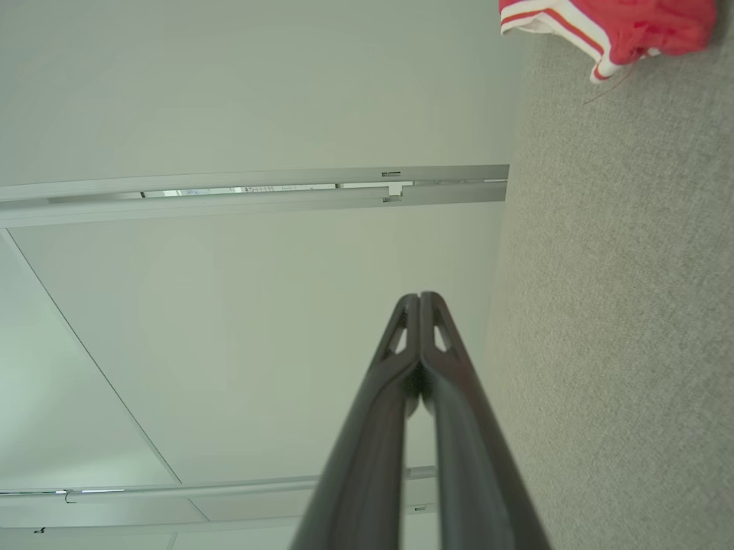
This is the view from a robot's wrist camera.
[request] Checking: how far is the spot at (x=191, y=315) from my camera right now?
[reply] about 29.8 in
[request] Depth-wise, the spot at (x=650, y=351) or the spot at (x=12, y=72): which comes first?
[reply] the spot at (x=650, y=351)
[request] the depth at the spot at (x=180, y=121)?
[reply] about 22.5 in
